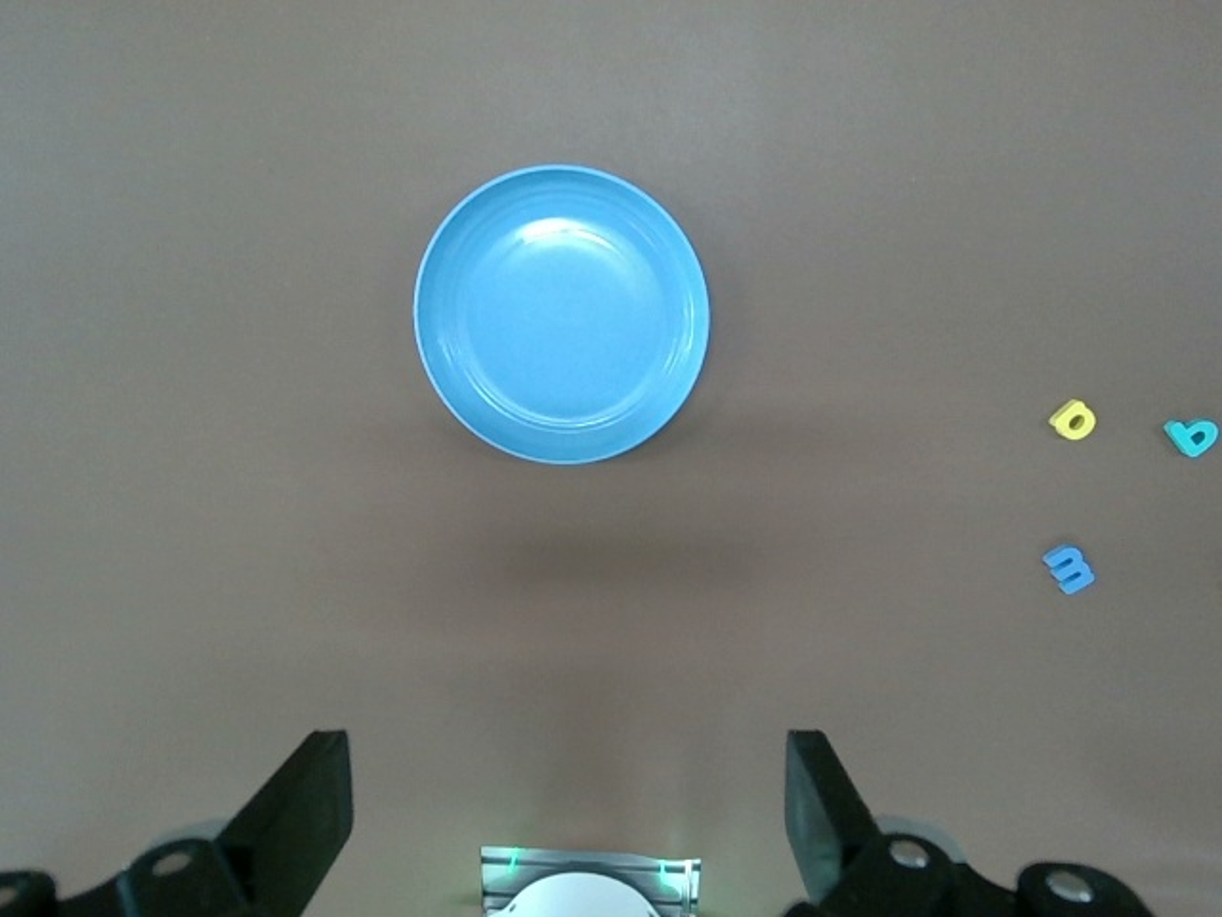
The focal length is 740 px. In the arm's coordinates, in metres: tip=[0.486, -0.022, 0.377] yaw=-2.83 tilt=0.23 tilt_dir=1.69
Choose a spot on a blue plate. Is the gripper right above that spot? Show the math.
Blue plate: pixel (562, 297)
Where the gripper would land: (625, 388)
Gap right in the picture ~ -0.042 m
Gap up in the picture ~ 0.064 m
Picture right, in the arm's axes = (cos(yaw), sin(yaw)) = (cos(-2.83), sin(-2.83)) = (-0.952, -0.307)
Picture up, in the arm's axes = (-sin(yaw), cos(yaw)) = (0.307, -0.952)
Move = gap right * picture right + gap up * picture up = -0.042 * (-0.952, -0.307) + 0.064 * (0.307, -0.952) = (0.060, -0.048) m
Goal = tip + move = (0.486, -0.022) + (0.060, -0.048) = (0.546, -0.070) m
Length of the move = sqrt(0.060**2 + (-0.048)**2) = 0.077 m
Lined up (within 0.02 m)? 0.077 >= 0.02, so no
